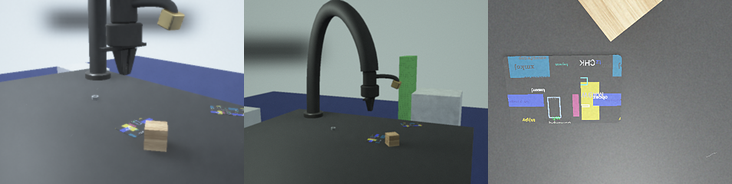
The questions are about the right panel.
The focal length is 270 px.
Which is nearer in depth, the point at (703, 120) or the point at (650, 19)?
It looks like the point at (650, 19) is nearer.
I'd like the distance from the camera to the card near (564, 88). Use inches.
Its depth is about 7.8 in.
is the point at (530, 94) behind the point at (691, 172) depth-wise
No.
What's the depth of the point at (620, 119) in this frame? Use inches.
I'd say 8.2 in.
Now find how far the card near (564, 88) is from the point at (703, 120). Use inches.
4.4 in or so.
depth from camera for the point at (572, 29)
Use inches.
Close to 7.2 in.
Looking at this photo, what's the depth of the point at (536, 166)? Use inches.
8.7 in or so.
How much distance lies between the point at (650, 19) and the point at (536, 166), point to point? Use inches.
Roughly 5.9 in.
